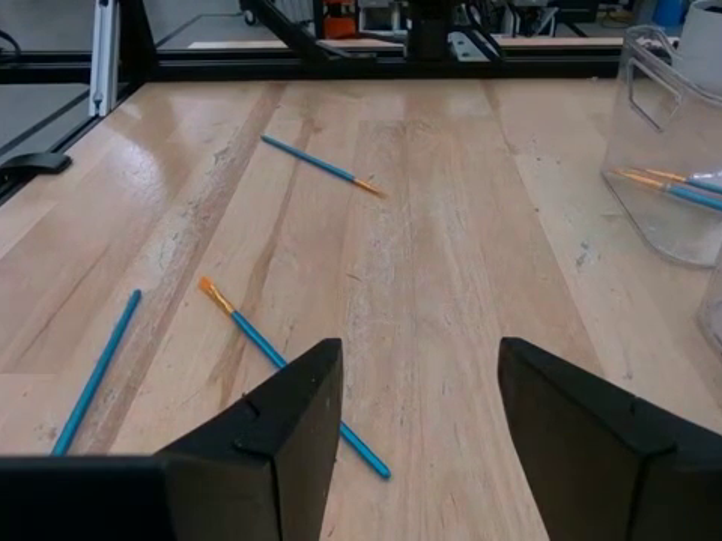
What distance is the thin blue paintbrush seen at [208, 287] from the robot's fingertips?
A: 14.4 cm B: 22.3 cm C: 34.5 cm D: 9.3 cm
=> B
